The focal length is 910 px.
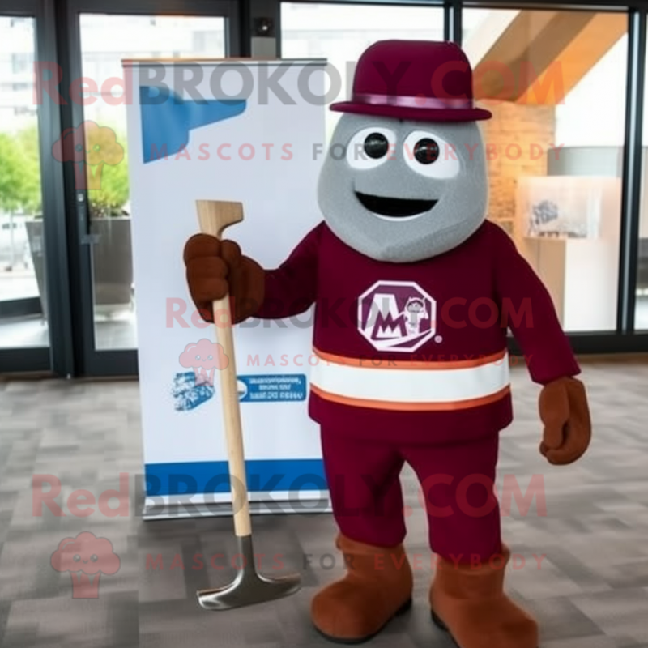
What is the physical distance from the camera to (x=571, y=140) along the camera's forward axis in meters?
6.13

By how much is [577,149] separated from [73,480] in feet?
13.5

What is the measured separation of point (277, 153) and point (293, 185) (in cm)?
12

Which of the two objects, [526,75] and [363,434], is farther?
[526,75]

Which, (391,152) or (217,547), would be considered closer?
(391,152)

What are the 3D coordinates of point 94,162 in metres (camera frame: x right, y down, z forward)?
(-1.37, -0.96, 5.45)

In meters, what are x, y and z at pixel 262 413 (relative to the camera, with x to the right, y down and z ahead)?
(-0.21, 0.31, 3.12)

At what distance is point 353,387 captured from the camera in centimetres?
217

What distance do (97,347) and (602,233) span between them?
3.45 meters

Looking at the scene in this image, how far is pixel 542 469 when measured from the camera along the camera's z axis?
12.2 feet

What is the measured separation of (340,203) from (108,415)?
111 inches

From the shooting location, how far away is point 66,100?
5383mm

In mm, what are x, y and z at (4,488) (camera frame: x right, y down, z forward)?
(-1208, 623, 3455)

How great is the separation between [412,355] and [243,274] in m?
0.45

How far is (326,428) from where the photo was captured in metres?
2.27

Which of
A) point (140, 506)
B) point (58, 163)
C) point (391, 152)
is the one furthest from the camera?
point (58, 163)

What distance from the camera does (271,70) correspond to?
2.95 meters

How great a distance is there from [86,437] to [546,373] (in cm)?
265

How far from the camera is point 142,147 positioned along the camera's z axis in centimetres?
296

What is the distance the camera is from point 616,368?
5863 millimetres

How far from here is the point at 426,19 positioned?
5785mm

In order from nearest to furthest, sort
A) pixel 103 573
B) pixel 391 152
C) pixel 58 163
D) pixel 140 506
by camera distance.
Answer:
pixel 391 152 → pixel 103 573 → pixel 140 506 → pixel 58 163
